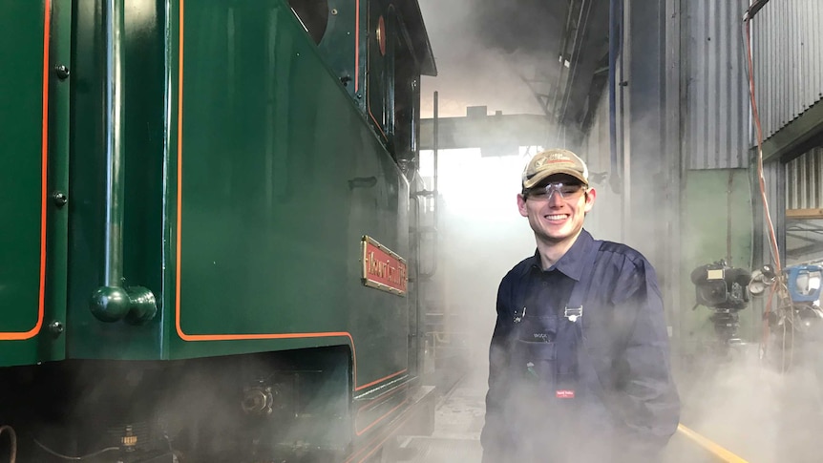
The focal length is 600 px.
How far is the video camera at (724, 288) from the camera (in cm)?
345.5
